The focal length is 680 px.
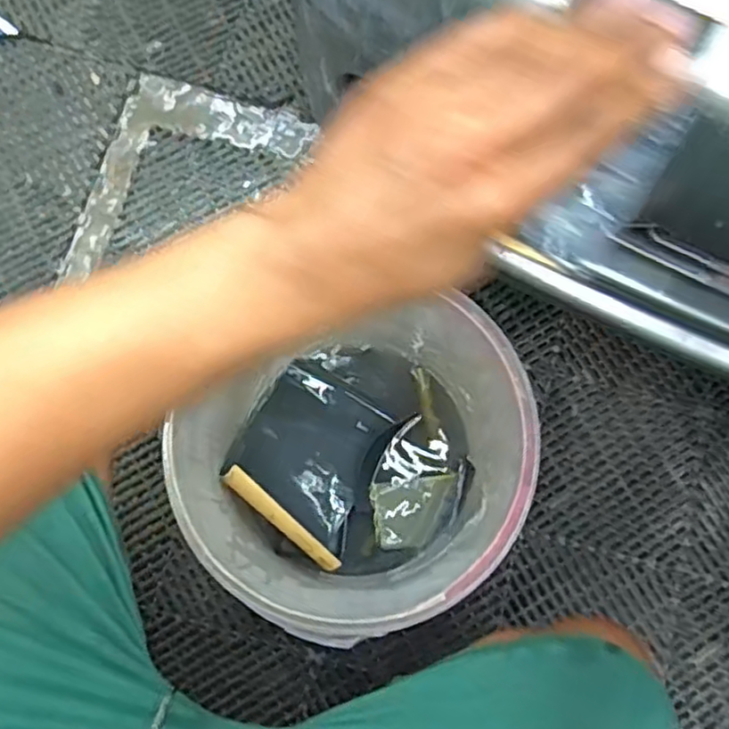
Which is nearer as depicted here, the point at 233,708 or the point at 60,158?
the point at 233,708

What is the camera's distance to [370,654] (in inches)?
31.67

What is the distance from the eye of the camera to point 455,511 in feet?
2.408

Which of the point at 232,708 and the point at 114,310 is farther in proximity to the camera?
the point at 232,708

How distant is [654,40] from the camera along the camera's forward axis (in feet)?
0.871

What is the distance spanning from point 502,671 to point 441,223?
40.0 centimetres

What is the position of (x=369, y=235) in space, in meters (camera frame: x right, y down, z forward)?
(0.002, -0.052, 0.274)

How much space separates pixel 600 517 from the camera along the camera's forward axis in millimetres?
837

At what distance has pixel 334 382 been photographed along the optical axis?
0.776 metres

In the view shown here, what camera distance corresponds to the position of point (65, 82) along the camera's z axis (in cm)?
96.3

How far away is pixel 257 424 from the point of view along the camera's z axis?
751 mm

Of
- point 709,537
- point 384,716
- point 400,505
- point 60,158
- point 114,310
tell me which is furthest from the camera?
point 60,158

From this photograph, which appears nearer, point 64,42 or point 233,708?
point 233,708

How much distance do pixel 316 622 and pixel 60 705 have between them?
183 mm

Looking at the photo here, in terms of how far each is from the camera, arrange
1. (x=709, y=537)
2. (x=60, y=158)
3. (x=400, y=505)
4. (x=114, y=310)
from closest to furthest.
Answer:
(x=114, y=310)
(x=400, y=505)
(x=709, y=537)
(x=60, y=158)

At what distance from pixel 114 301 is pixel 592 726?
0.441 meters

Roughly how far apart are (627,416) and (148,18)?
2.847ft

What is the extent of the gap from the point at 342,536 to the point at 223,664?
228 millimetres

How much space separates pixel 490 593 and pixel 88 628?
0.484 metres

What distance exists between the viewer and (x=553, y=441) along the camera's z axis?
852 mm

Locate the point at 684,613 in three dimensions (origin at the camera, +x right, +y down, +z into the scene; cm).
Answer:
(38.6, 30.0, 82.1)

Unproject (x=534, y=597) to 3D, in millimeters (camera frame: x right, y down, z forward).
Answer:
(202, 277, 811)

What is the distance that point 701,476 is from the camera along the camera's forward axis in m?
0.852
